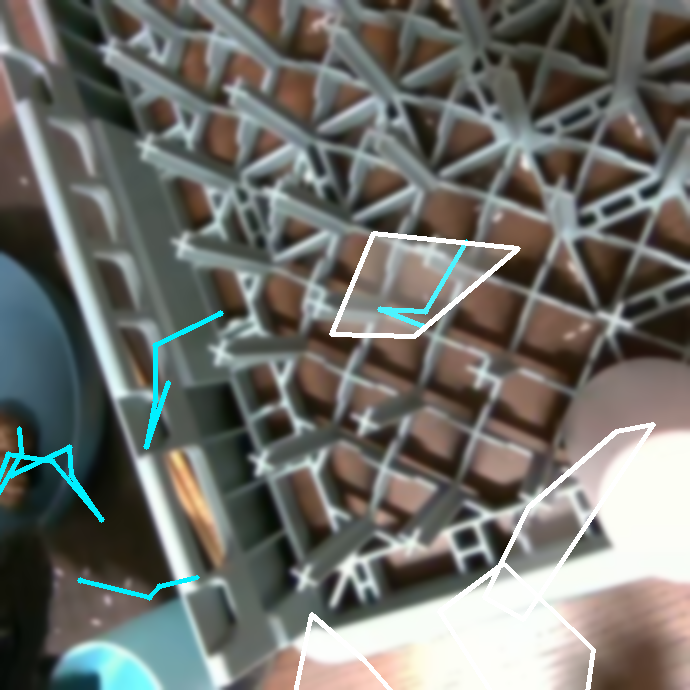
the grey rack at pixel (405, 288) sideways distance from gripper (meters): right 0.013
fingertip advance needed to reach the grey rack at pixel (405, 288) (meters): 0.251
